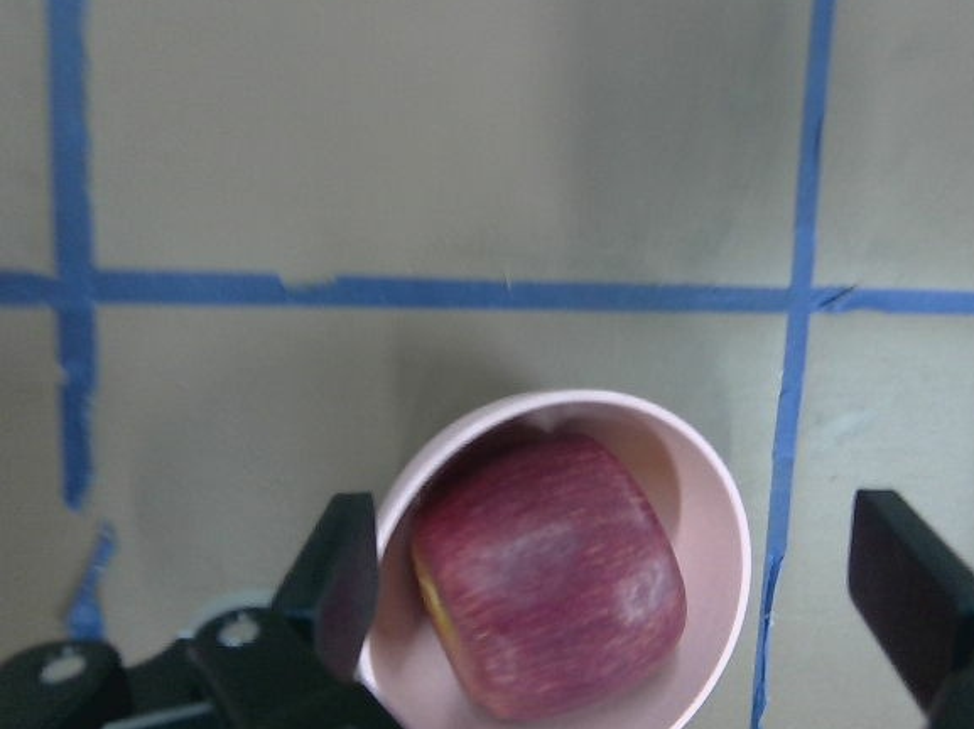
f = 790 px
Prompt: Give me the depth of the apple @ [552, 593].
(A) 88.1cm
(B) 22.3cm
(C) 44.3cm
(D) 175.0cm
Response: (B)

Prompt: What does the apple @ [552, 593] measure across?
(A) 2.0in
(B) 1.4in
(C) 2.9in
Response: (C)

